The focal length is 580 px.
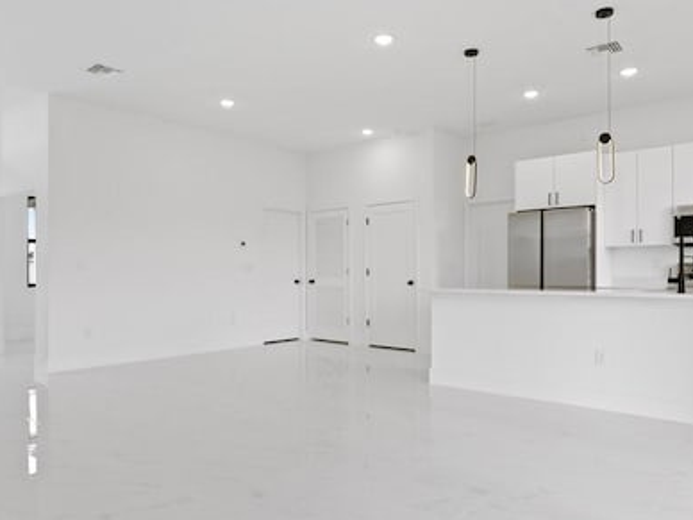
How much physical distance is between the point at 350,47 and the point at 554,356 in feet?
9.97

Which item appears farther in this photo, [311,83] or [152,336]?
[152,336]

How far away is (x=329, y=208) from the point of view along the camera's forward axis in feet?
28.8

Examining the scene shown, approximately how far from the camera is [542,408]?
4.50m

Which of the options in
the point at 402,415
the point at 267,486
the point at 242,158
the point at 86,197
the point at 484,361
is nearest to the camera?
the point at 267,486

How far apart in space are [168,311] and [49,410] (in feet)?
9.19

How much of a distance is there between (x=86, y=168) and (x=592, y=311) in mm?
5312

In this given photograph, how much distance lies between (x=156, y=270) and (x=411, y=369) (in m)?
3.27

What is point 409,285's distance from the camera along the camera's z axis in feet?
25.7

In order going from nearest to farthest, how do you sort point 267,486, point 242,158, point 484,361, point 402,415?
1. point 267,486
2. point 402,415
3. point 484,361
4. point 242,158

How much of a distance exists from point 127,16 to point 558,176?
4.85 meters

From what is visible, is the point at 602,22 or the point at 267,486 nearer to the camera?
the point at 267,486

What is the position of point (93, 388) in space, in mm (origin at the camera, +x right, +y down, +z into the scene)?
(-2283, 1164, 5175)

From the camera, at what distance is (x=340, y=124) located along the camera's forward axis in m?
7.35

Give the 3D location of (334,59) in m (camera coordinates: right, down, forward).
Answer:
(-0.11, -1.75, 5.17)

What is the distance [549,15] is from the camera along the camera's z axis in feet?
14.0

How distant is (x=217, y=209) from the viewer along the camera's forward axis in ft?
25.5

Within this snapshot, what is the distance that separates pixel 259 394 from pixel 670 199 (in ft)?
15.0

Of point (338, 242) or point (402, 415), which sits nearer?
point (402, 415)

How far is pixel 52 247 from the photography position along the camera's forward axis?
6050mm

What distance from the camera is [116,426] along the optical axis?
3905 mm

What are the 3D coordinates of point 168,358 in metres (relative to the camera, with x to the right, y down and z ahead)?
(-2.16, 1.20, 7.00)

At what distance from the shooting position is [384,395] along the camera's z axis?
4955 mm
